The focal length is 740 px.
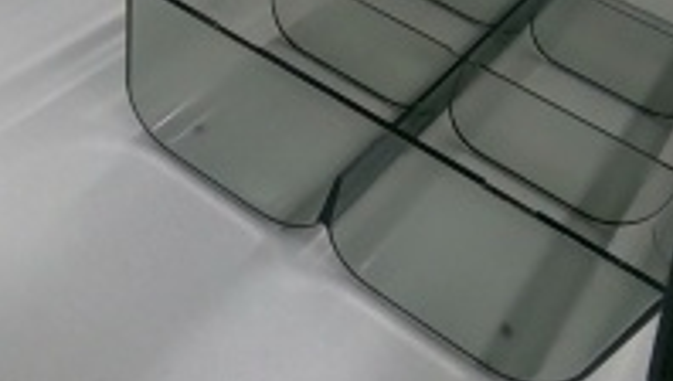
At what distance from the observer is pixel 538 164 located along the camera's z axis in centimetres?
21.4

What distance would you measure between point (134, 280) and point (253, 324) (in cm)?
2.8

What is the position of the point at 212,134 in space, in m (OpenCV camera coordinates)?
(-0.029, -0.013, 0.170)

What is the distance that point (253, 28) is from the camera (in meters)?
0.215

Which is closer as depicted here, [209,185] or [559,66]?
[209,185]

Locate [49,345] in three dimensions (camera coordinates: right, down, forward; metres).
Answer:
(-0.059, 0.032, 0.144)

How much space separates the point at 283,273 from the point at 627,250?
90 millimetres

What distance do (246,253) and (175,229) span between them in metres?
0.018

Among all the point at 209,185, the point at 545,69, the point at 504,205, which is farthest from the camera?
the point at 545,69

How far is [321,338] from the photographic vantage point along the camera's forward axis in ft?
0.532

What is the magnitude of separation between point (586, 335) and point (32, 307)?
0.360 ft

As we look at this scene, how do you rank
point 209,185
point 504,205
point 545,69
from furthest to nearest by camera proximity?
point 545,69 → point 209,185 → point 504,205

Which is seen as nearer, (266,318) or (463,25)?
(266,318)

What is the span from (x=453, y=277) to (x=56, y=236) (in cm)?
8.8

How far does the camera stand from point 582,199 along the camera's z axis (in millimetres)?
208

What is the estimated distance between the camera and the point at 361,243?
16.4 cm

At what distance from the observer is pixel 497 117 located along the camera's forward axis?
22.3 cm

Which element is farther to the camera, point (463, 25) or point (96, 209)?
point (463, 25)

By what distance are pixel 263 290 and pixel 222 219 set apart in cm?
2.2

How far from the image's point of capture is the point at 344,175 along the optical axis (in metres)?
0.153

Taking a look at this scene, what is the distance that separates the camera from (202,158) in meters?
0.178

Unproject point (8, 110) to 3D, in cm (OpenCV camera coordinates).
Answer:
(-8.6, -2.1, 18.4)

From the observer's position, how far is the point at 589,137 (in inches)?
8.94
